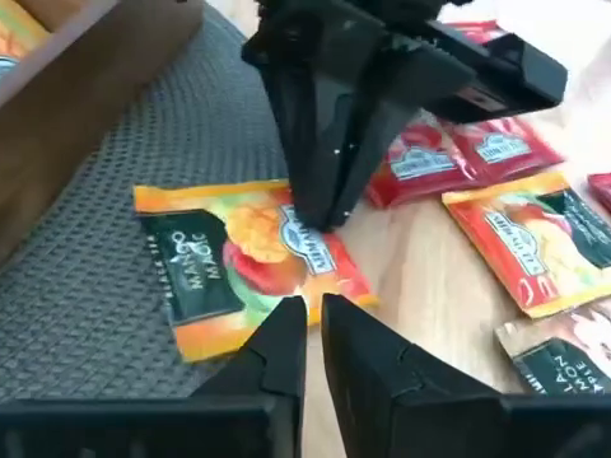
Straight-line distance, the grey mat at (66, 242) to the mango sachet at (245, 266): 63 mm.
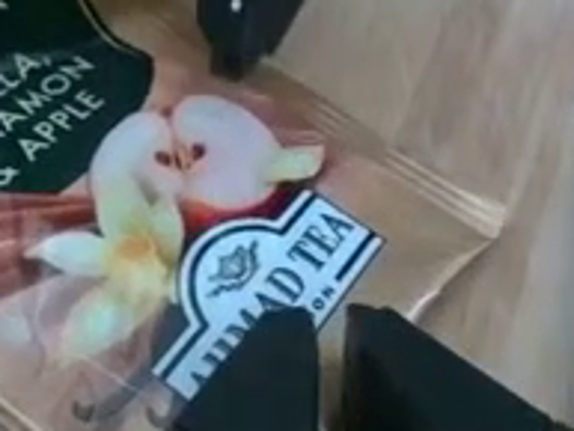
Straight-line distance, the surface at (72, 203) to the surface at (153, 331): 19 mm.
